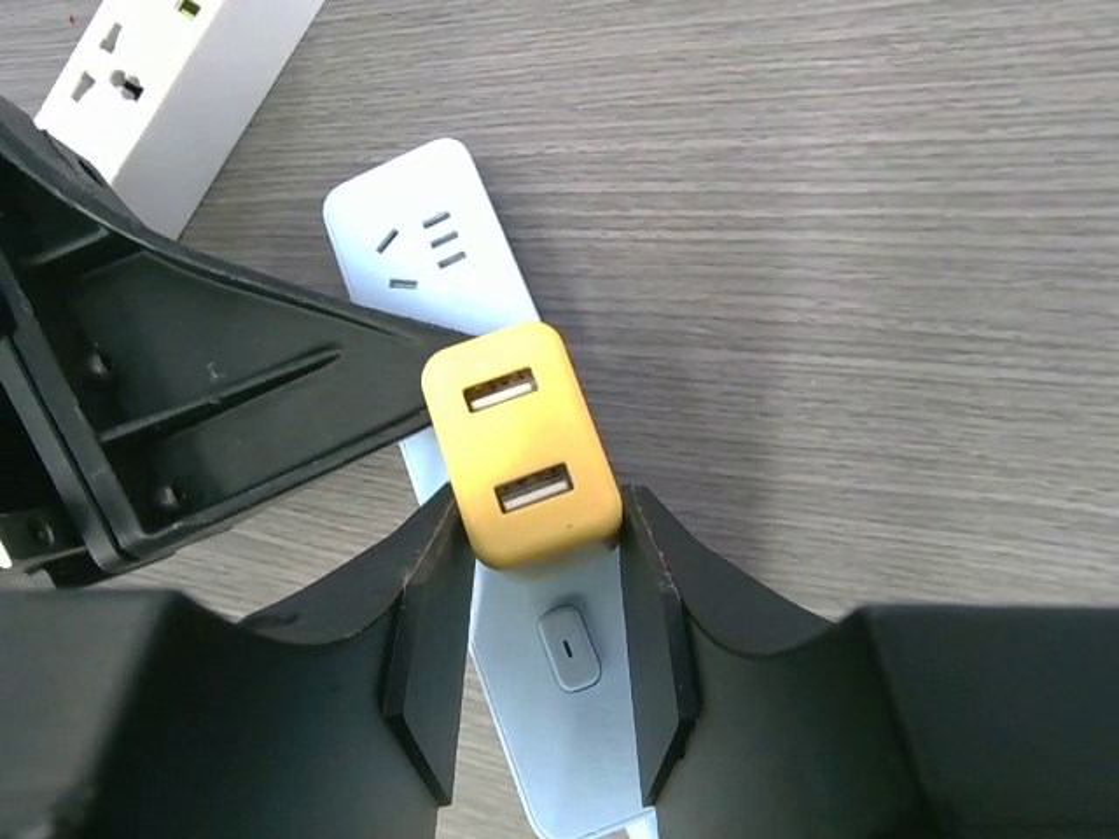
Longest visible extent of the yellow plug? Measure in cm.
4.2
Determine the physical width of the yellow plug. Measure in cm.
2.7
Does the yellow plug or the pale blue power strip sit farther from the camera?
pale blue power strip
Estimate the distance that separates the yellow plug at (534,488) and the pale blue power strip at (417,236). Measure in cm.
9.0
